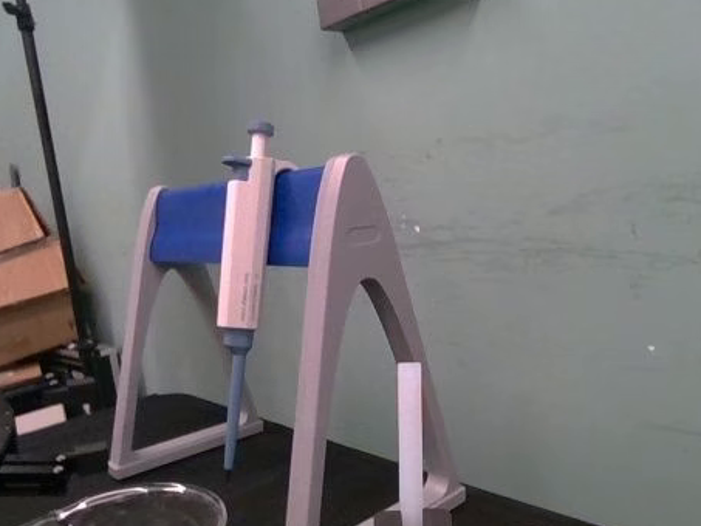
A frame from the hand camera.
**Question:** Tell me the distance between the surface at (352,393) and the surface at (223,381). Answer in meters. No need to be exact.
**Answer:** about 0.4m

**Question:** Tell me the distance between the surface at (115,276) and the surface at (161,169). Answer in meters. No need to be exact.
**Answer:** about 0.4m

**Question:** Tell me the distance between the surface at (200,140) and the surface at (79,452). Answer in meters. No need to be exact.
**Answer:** about 0.9m

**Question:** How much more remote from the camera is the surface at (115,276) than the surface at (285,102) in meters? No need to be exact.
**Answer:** about 0.6m

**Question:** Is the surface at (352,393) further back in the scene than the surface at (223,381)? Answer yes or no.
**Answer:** no

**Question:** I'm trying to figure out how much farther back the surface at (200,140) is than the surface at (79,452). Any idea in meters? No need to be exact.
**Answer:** about 0.9m

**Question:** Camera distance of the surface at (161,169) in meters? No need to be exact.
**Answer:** about 1.4m

